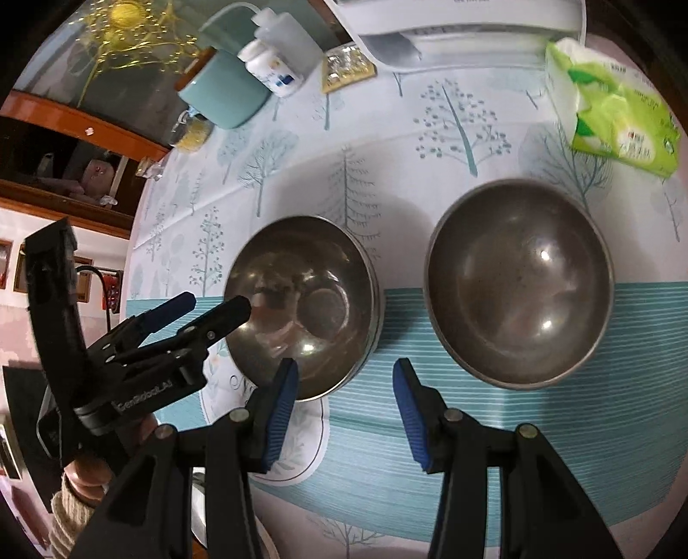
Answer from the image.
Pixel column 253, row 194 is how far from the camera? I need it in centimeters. 28.6 centimeters
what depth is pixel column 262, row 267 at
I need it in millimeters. 185 millimeters
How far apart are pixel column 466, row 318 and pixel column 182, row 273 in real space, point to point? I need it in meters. 0.382 meters
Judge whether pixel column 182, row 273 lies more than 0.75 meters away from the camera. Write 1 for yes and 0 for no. 0
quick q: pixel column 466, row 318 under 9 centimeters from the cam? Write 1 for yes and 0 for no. 0
